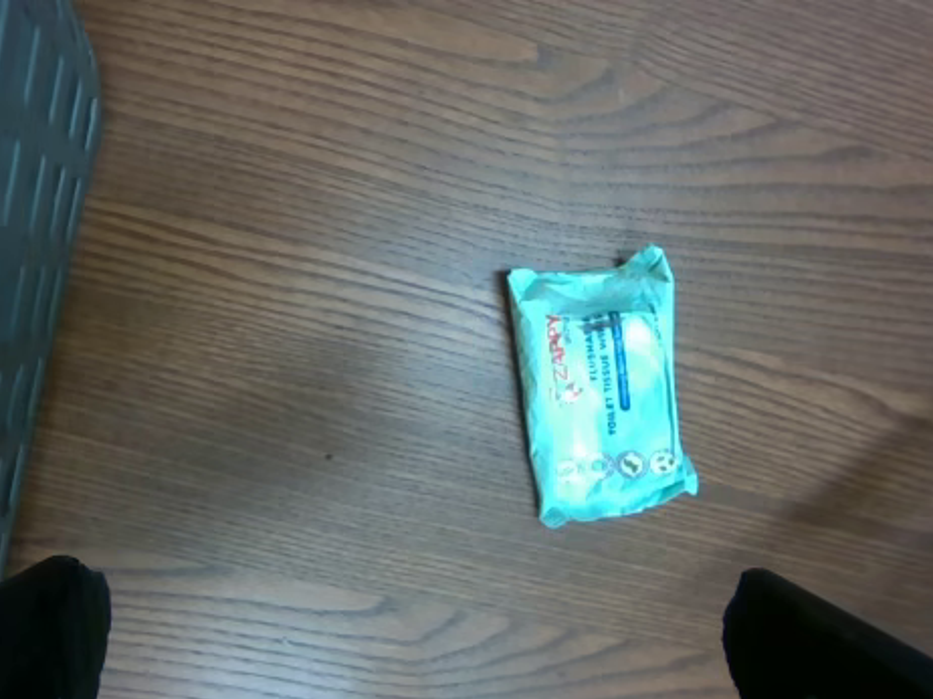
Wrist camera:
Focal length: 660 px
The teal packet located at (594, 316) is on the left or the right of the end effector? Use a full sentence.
Relative to my fingers, the teal packet is on my right.

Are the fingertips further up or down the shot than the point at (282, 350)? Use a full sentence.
The fingertips are further down in the shot.

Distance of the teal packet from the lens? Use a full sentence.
From the lens, the teal packet is about 310 millimeters away.

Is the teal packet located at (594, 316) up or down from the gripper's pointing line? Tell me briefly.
Shift down.

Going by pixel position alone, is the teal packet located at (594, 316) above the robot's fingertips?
Yes.

